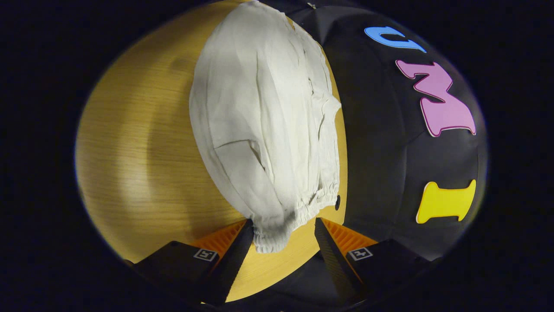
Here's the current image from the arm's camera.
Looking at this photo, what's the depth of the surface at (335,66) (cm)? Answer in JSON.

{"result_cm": 47.5}

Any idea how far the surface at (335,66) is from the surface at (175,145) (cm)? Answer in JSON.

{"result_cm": 71.7}

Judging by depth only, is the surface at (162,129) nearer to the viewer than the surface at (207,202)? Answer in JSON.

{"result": true}

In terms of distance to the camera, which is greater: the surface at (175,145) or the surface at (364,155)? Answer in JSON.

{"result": "surface at (364,155)"}

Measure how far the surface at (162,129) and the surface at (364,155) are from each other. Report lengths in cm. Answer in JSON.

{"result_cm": 55.0}

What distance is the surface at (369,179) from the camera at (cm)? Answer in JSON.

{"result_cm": 42.5}

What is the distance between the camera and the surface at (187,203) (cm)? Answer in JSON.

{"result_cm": 10.0}

